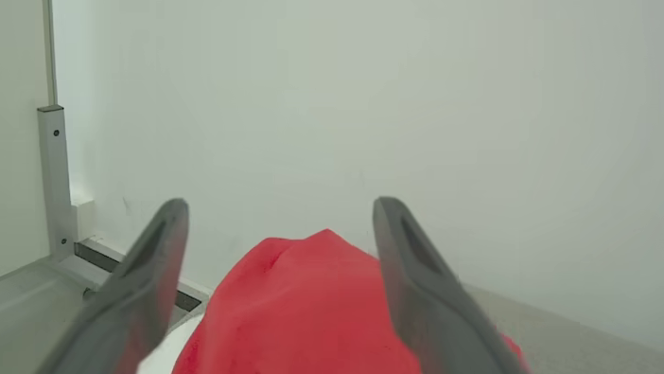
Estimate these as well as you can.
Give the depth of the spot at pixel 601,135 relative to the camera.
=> 55.0 centimetres
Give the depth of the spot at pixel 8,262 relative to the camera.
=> 72.2 centimetres
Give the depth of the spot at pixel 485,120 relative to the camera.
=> 59.1 centimetres
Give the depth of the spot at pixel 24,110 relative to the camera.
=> 68.9 centimetres
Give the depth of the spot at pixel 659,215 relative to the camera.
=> 54.5 centimetres
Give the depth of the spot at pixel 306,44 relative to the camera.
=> 65.6 centimetres
